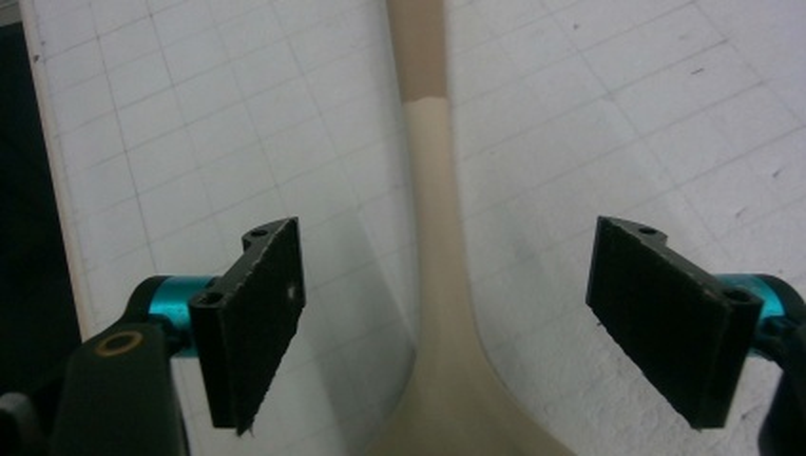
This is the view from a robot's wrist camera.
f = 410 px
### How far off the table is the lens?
12.7 cm

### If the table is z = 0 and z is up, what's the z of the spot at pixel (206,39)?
0.0 cm

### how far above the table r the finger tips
1.7 cm

